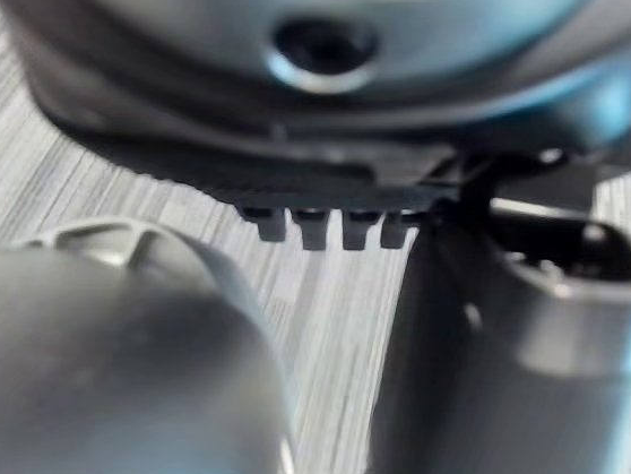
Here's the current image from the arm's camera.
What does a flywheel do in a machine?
It stores rotational energy and helps keep the speed steady.
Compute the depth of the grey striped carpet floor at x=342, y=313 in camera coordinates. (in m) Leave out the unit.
0.635
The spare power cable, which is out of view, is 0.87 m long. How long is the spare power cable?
0.87 m
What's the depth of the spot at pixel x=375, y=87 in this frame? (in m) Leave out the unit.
0.041
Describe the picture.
A blurry close-up shows dark and metallic grey machine-like parts, with a row of short black teeth, above a grey streaked surface.
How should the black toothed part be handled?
Avoid pressing or pulling on its short teeth, in case they bend or snap.
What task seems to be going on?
Unclear; no object is being gripped
